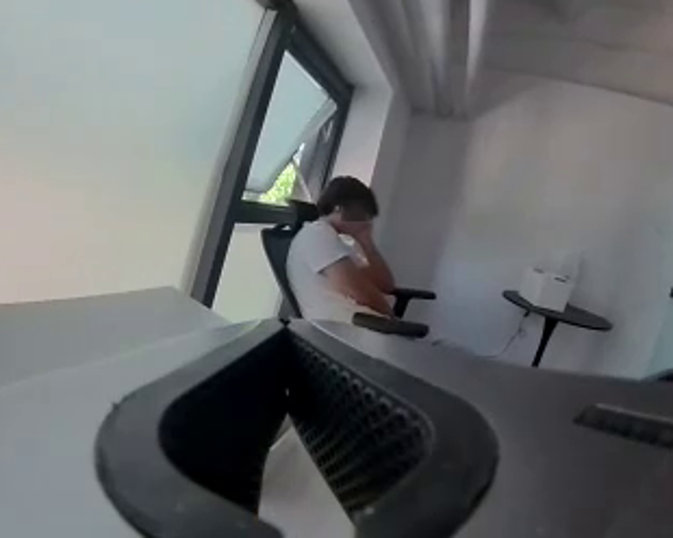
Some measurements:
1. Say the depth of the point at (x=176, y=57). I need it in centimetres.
75.2cm.
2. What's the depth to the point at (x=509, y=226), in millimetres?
2476mm.
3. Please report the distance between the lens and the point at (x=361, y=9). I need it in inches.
40.4in.
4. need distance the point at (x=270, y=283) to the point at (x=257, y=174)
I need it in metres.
0.625m.
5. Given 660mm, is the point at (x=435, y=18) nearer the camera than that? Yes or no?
No.
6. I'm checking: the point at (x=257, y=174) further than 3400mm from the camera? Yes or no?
No.
